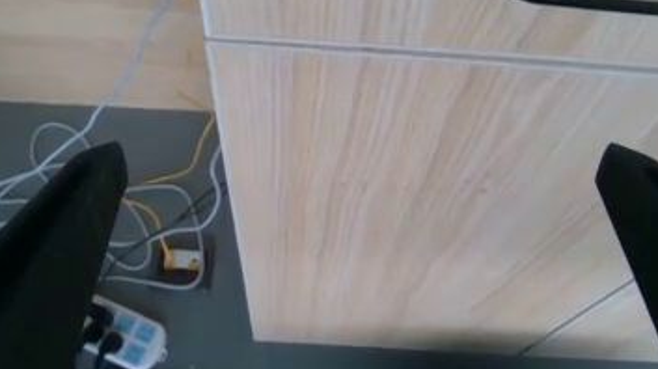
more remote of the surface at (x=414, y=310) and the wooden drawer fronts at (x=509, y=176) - The surface at (x=414, y=310)
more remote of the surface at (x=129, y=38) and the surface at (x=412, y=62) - The surface at (x=129, y=38)
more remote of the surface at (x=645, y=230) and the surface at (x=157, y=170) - The surface at (x=157, y=170)
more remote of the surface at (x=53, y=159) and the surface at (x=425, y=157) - The surface at (x=53, y=159)
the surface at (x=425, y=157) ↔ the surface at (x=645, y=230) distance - 31.9cm
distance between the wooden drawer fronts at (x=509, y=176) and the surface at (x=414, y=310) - 33.3cm
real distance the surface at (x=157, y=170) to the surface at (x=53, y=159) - 17.3cm
